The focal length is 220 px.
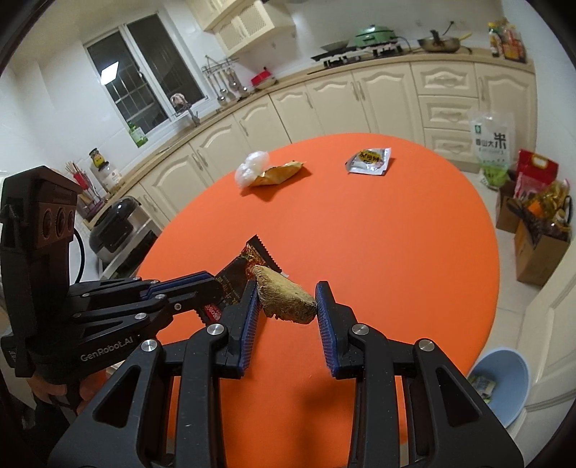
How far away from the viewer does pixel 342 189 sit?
0.993 feet

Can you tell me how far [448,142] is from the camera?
1.128m

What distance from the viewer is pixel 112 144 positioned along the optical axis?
4.951ft

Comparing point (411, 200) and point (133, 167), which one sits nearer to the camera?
point (411, 200)

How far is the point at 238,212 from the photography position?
14.86 inches

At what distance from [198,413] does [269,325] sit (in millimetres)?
155

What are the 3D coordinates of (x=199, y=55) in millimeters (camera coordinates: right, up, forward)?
(-1022, 2067, 1844)

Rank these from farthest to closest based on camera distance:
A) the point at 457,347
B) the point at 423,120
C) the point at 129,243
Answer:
the point at 423,120 > the point at 129,243 > the point at 457,347

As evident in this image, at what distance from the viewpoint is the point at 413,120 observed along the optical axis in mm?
1210

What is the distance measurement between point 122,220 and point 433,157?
97.3 centimetres

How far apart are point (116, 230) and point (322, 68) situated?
1.823m

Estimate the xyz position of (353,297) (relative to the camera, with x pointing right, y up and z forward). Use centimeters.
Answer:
(5.7, -5.6, 18.1)

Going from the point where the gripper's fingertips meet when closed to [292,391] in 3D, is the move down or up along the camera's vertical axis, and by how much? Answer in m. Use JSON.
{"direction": "down", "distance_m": 0.085}

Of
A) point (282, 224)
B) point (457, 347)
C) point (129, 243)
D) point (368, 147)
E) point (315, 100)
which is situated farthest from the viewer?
point (315, 100)

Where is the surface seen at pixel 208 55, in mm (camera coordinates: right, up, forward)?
(-937, 2093, 1912)

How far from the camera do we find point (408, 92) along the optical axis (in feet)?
3.562

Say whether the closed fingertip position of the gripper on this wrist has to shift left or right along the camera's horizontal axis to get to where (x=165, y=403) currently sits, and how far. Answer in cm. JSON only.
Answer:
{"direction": "left", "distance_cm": 4.4}

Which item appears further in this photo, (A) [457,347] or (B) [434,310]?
(B) [434,310]

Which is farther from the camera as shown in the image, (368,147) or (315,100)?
(315,100)

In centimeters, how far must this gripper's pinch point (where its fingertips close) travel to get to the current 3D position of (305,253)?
11.8

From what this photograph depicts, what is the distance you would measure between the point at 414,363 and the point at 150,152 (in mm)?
2381

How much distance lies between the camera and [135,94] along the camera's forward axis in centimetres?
161.5

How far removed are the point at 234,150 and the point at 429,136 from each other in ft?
4.991

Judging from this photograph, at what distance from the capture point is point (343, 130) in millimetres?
1666

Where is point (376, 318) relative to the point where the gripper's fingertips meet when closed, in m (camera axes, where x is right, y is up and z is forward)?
(0.069, -0.031, 0.028)

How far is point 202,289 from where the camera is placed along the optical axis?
0.141 metres

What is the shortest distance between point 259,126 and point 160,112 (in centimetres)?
115.5
